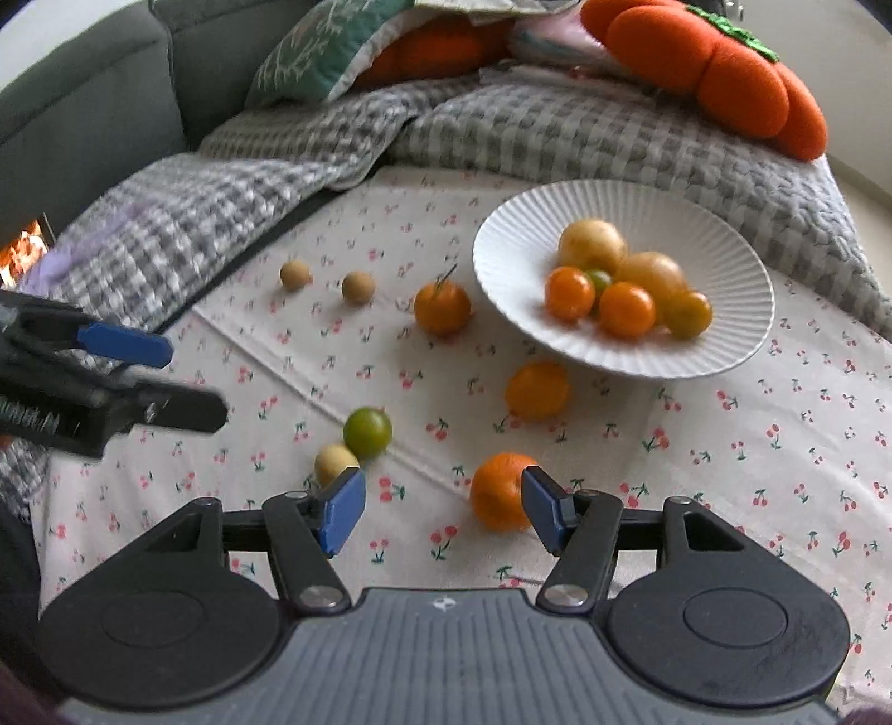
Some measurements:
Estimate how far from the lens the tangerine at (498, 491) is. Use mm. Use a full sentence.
The camera sees the tangerine at (498, 491) at a depth of 182 mm.
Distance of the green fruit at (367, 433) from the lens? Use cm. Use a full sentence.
In this image, the depth of the green fruit at (367, 433) is roughly 22.4 cm.
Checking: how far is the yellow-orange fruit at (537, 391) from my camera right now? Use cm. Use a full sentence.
The range from the camera to the yellow-orange fruit at (537, 391) is 22.2 cm.
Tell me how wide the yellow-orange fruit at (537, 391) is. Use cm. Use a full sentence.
A gripper closing on the yellow-orange fruit at (537, 391) needs an opening of about 3.8 cm.
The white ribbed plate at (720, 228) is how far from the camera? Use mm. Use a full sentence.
The distance from the camera to the white ribbed plate at (720, 228) is 257 mm.
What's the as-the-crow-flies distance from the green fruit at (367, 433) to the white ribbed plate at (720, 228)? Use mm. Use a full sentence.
The direct distance between the green fruit at (367, 433) and the white ribbed plate at (720, 228) works out to 301 mm.
